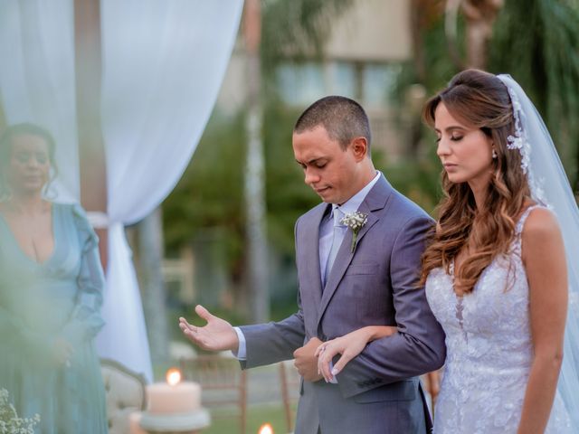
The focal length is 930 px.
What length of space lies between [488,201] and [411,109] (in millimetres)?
15141

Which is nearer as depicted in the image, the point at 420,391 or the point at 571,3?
the point at 420,391

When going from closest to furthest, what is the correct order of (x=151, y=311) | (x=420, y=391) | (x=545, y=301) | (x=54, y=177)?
1. (x=545, y=301)
2. (x=420, y=391)
3. (x=54, y=177)
4. (x=151, y=311)

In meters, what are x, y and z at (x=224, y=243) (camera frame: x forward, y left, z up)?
(18.30, 1.27, -0.52)

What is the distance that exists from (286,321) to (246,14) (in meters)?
9.87

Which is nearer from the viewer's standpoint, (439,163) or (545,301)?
(545,301)

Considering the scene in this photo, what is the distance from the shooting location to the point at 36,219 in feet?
12.0

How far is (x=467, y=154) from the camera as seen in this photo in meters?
2.34

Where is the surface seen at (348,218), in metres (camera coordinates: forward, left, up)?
(2.57, -0.16, 0.00)

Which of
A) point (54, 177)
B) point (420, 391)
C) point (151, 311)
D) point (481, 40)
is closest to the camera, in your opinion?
point (420, 391)

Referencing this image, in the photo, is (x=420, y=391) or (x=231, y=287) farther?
(x=231, y=287)

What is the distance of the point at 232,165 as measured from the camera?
17.2 metres

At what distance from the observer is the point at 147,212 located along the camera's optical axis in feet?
16.0

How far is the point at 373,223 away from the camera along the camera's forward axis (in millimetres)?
2557

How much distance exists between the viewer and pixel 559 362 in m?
2.23

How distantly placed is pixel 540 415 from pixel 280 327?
0.88 meters

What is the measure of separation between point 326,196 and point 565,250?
0.67m

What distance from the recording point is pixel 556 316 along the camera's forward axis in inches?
86.8

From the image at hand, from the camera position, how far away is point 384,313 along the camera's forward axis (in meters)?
2.49

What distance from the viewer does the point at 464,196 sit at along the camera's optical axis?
2484 millimetres

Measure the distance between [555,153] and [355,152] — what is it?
56 centimetres

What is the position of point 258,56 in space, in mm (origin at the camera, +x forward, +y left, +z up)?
(13039, 438, 2251)

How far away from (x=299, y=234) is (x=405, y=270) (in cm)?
43
